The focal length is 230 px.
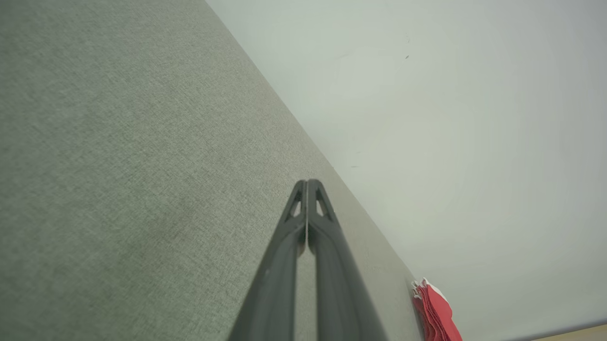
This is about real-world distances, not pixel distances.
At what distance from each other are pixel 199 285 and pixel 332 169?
364mm

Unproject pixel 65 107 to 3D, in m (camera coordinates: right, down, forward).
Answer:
(-0.145, -0.044, 0.130)

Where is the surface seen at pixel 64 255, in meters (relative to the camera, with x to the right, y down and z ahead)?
(-0.119, 0.038, 0.107)

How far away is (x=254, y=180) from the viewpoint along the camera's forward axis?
23.7cm

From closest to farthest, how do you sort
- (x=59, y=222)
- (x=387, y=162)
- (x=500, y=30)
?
(x=59, y=222) → (x=500, y=30) → (x=387, y=162)

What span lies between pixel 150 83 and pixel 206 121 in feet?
0.175

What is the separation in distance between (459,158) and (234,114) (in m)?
0.630

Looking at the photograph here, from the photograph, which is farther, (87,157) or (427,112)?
(427,112)

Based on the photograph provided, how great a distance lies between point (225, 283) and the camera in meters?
0.166

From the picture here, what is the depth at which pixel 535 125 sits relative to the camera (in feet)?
1.819

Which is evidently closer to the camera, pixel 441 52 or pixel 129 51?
pixel 129 51

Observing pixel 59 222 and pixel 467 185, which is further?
pixel 467 185

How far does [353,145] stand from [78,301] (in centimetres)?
61.9

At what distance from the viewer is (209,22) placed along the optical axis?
33.5 centimetres

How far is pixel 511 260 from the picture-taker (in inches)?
31.51

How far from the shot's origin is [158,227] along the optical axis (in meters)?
0.145

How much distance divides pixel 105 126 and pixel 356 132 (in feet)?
1.848

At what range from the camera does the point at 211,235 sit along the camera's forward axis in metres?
0.172

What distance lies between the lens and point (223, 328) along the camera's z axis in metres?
0.151

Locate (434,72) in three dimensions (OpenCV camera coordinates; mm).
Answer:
(305, -254, 528)

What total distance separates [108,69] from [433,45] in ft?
1.938

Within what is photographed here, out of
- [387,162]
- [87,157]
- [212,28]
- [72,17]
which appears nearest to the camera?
[87,157]

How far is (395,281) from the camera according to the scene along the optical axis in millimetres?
463
